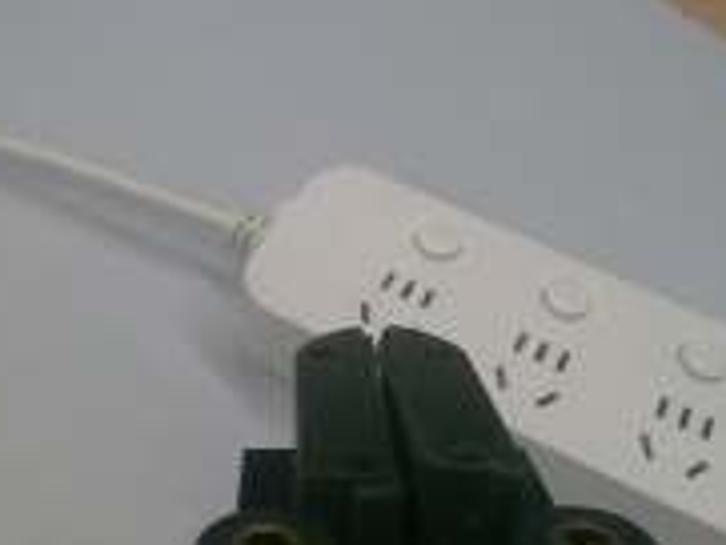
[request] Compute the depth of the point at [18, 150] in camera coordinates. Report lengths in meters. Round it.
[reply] 0.29 m from the camera.
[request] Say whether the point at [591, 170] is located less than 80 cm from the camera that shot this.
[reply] Yes.
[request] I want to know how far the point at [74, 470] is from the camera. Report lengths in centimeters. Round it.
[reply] The camera is 24 cm from the point at [74, 470].
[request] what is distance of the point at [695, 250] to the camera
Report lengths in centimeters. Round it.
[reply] Close to 33 cm.
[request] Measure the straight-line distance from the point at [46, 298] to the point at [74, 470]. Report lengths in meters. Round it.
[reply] Approximately 0.06 m.
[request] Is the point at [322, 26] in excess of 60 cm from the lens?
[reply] No.
